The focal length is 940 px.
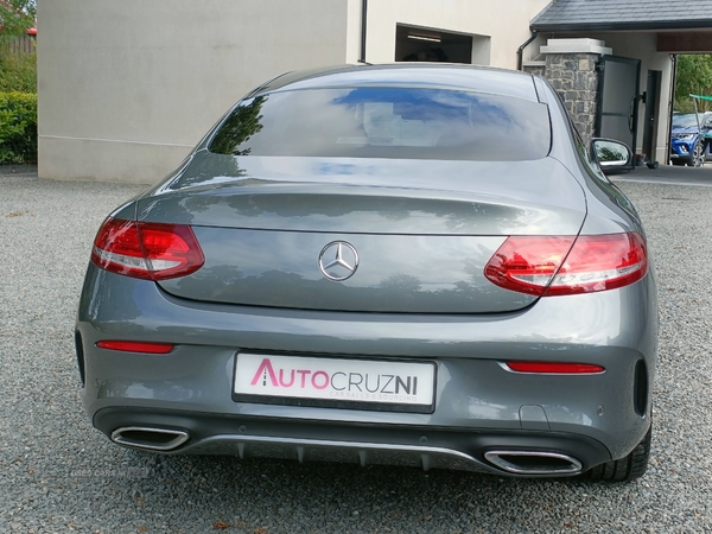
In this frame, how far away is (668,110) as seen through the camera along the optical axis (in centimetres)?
2361

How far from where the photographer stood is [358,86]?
3.62 metres

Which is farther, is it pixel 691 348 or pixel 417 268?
pixel 691 348

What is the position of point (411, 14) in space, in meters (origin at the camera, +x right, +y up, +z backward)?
(0.87, 3.96, -14.70)

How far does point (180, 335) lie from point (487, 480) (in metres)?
1.37

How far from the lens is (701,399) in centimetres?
436

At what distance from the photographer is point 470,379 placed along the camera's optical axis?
99.0 inches

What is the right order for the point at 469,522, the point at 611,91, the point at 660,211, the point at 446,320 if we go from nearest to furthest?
the point at 446,320
the point at 469,522
the point at 660,211
the point at 611,91

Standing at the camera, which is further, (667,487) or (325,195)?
(667,487)

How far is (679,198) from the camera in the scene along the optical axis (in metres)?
14.6

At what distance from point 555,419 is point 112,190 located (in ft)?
43.9

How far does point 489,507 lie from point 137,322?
4.41 ft

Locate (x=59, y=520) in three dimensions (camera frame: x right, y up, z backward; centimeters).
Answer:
(-94, -80, -297)

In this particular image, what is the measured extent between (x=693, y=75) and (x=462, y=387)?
45.8 metres

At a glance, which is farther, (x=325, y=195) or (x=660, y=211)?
(x=660, y=211)

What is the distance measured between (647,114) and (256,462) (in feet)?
68.2

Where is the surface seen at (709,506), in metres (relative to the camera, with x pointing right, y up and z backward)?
(1.19, -0.81, -3.15)

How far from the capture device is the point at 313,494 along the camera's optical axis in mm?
3197

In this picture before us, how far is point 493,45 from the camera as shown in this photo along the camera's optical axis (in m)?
16.7

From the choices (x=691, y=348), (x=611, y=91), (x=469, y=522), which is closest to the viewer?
(x=469, y=522)

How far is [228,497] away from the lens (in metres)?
3.17

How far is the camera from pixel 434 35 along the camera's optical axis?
704 inches

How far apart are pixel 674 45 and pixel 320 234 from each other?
21.4 metres
